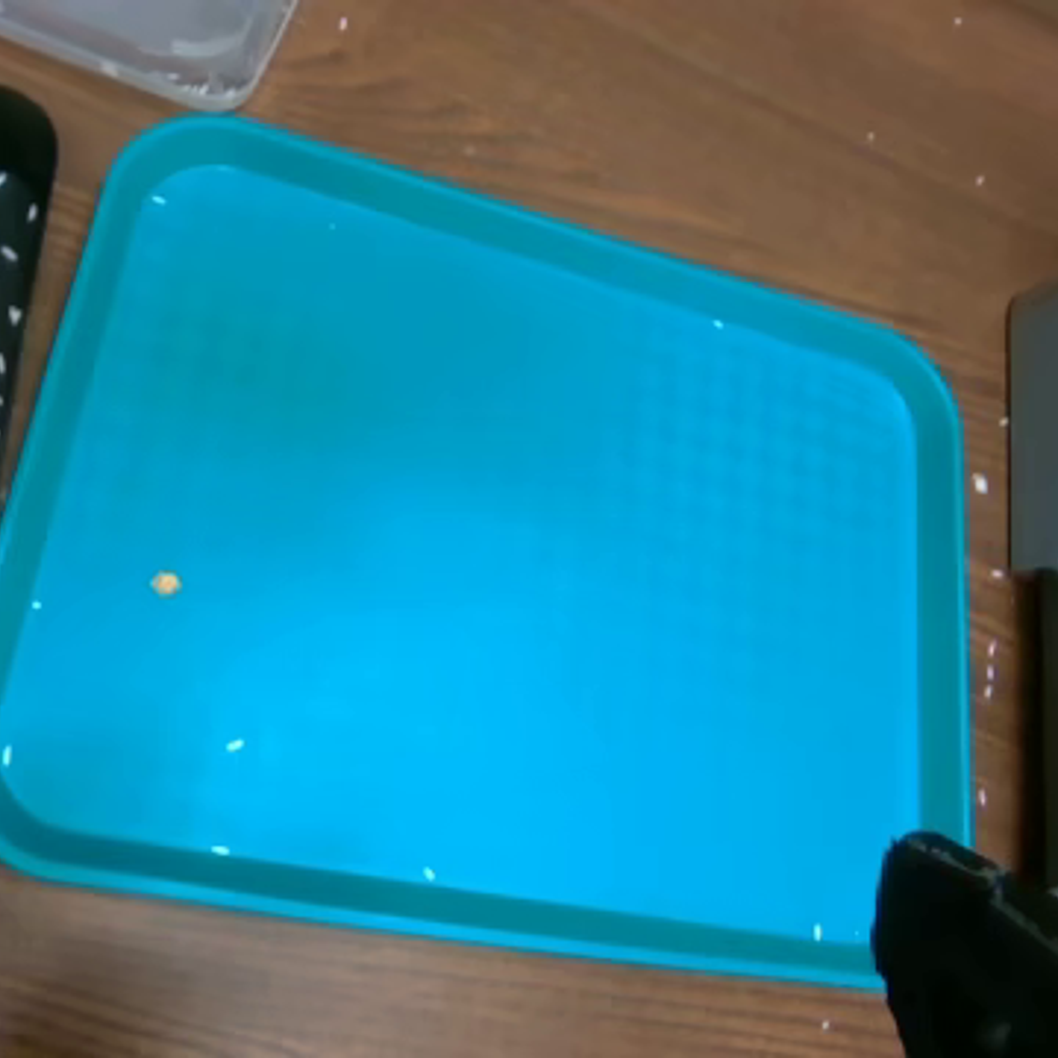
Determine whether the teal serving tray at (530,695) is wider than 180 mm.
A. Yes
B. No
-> A
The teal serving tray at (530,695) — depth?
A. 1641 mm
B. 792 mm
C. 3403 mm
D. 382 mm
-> D
